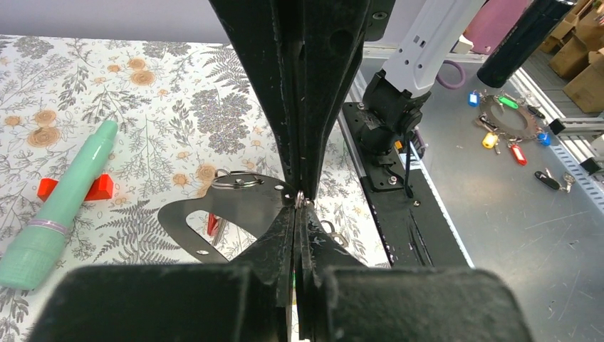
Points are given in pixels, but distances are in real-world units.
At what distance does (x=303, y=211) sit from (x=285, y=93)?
1.93 inches

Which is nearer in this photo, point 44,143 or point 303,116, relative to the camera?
point 303,116

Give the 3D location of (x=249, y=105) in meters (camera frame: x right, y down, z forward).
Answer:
(-0.099, -0.127, 0.562)

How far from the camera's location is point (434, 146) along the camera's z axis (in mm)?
591

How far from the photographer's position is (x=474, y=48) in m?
0.823

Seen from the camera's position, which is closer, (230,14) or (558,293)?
(230,14)

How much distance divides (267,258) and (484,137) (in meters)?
0.685

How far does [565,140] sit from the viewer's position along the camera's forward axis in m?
0.683

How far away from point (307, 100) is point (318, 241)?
0.160ft

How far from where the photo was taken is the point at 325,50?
0.096 metres

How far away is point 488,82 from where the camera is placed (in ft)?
2.442

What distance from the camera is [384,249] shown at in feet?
1.468

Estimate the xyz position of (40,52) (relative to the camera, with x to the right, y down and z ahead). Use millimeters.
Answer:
(-466, -216, 538)

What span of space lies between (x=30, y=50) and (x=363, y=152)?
0.613 metres

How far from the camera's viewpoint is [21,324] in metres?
0.319

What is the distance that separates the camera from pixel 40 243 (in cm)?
33.0

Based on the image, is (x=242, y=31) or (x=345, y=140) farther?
(x=345, y=140)

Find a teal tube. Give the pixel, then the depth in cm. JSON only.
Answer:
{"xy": [64, 203], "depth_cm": 36.4}
